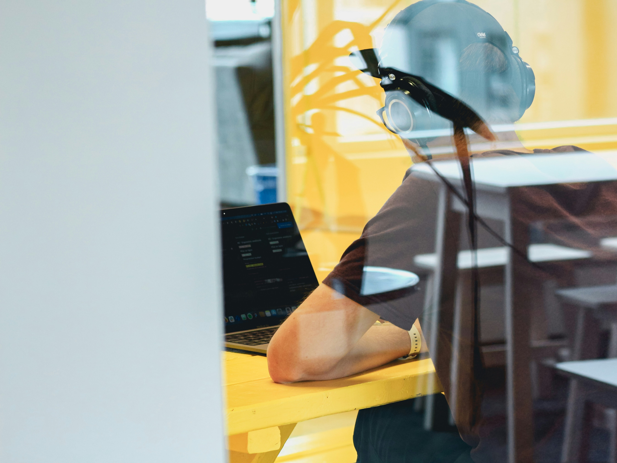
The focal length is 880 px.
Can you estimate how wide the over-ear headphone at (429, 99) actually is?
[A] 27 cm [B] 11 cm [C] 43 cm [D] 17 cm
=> D
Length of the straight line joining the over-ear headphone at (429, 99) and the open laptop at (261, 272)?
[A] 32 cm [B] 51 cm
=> A
